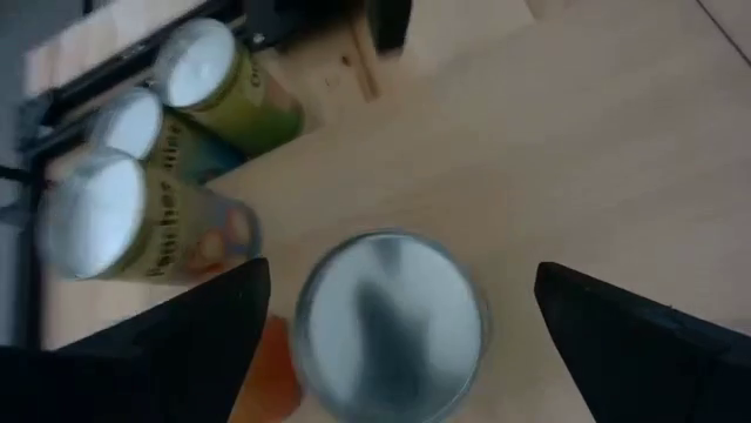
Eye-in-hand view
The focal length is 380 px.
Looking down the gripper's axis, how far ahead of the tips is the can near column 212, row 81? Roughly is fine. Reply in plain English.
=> Projected onto the approach axis, the distance from the fingertips to the can near column 212, row 81 comes to 0.16 meters.
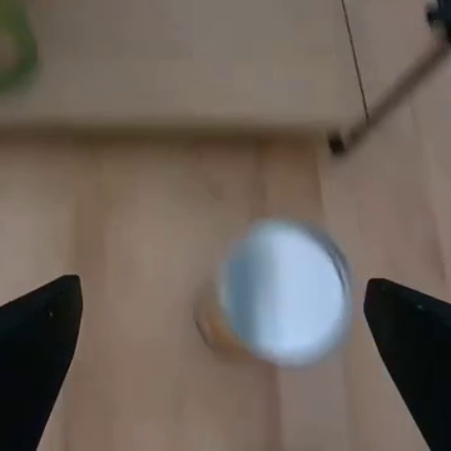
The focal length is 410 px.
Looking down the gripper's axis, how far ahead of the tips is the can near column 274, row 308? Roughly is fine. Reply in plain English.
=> Projected onto the approach axis, the distance from the fingertips to the can near column 274, row 308 comes to 0.07 meters.
